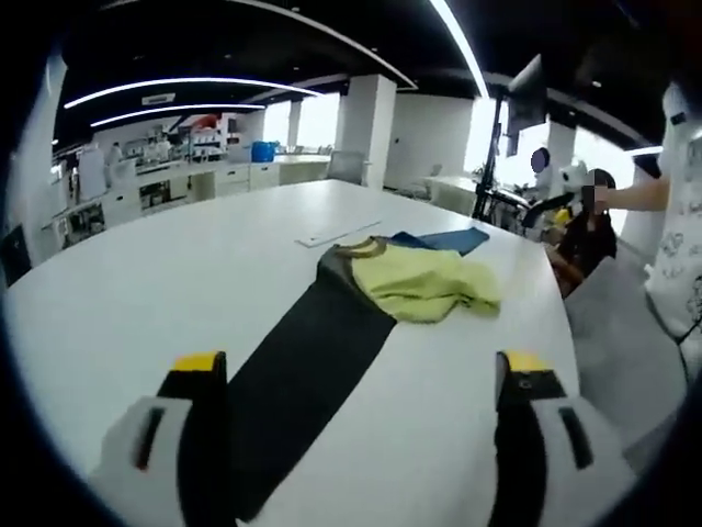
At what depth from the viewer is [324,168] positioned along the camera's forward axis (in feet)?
10.400

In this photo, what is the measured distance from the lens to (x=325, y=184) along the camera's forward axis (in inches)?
46.77

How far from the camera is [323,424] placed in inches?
6.74

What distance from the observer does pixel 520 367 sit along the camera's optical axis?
0.076 metres

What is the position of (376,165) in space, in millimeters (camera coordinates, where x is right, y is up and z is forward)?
(352, 1951, 4602)

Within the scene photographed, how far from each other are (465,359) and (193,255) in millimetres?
527

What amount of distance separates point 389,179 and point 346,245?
17.373 ft

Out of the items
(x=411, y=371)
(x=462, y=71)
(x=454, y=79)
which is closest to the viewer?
(x=411, y=371)

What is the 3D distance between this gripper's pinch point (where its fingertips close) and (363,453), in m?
0.123

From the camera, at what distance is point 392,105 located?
4221 millimetres

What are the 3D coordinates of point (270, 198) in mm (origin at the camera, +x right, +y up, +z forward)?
(-352, 235, 841)

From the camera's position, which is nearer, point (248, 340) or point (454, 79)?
point (248, 340)

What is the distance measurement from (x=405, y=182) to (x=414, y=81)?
2494 millimetres

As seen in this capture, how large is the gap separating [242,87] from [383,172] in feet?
14.290

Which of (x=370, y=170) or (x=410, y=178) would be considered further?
(x=410, y=178)

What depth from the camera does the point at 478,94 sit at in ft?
11.819

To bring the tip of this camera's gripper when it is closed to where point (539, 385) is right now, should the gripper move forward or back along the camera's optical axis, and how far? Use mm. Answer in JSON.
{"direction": "back", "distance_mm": 63}

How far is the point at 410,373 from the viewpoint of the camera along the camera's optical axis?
0.776 feet

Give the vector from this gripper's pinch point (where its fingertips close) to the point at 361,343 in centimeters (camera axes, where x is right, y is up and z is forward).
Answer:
(0.4, -5.4, 14.7)

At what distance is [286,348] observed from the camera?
247 mm

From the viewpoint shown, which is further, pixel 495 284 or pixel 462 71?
pixel 462 71

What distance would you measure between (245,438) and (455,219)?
95.1 centimetres

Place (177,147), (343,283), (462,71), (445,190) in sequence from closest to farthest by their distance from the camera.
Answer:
1. (343,283)
2. (445,190)
3. (462,71)
4. (177,147)

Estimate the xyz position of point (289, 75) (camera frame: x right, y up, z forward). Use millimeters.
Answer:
(-1591, 4089, 3805)

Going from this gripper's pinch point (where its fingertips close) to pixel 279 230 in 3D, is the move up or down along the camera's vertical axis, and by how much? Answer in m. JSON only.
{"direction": "up", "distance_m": 0.121}

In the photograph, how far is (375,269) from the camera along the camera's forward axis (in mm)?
432

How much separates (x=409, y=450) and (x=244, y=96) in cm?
743.2
